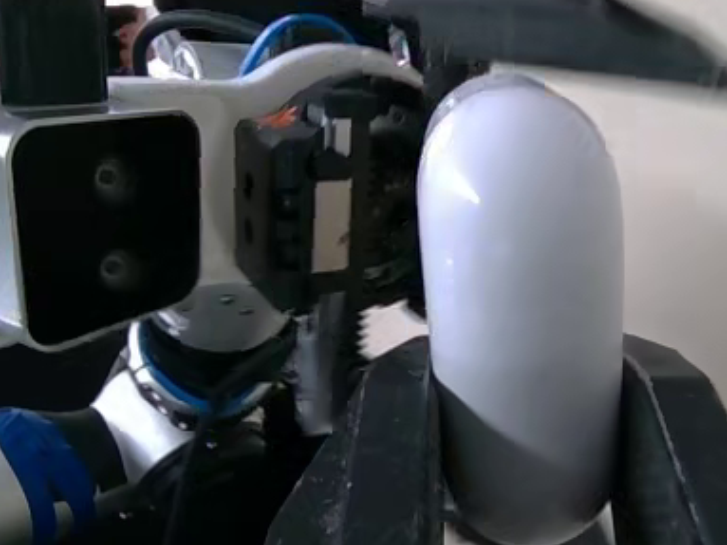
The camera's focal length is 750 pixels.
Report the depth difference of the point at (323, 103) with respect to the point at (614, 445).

About 3.1 inches.

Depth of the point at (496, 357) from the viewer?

About 2.8 inches.

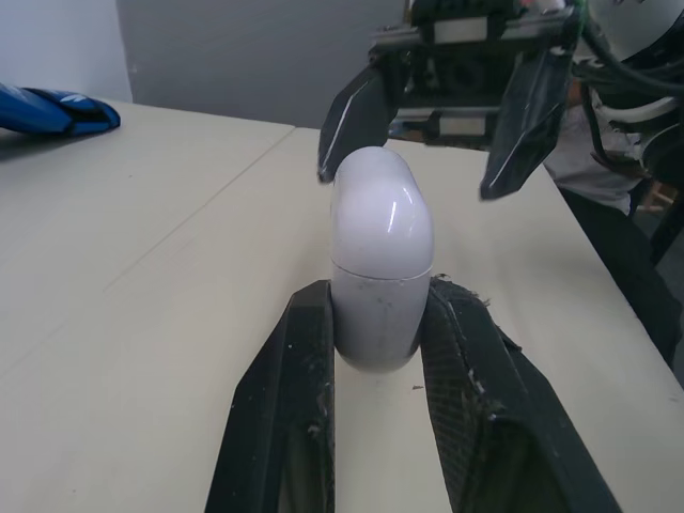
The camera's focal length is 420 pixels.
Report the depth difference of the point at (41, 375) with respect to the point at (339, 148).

About 3.6 inches.

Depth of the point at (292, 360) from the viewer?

About 2.6 inches.

